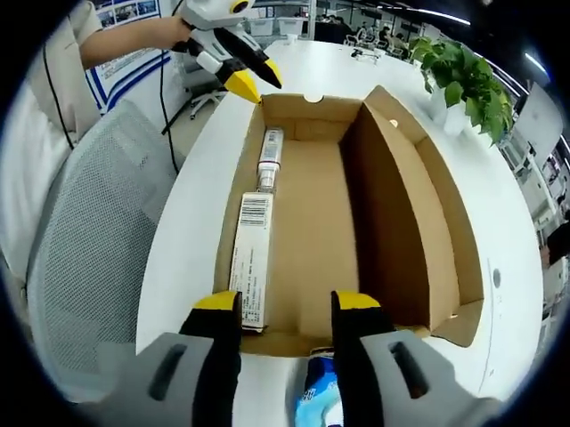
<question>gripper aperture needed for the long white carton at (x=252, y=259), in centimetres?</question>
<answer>roughly 3.0 centimetres</answer>
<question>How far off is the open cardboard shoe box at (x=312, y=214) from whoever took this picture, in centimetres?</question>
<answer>roughly 23.0 centimetres</answer>
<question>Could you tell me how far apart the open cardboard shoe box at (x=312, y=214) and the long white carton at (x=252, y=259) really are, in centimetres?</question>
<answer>roughly 11.1 centimetres</answer>
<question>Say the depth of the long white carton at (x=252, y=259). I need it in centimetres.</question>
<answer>roughly 14.1 centimetres</answer>
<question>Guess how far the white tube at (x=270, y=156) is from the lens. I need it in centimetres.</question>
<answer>roughly 24.2 centimetres</answer>
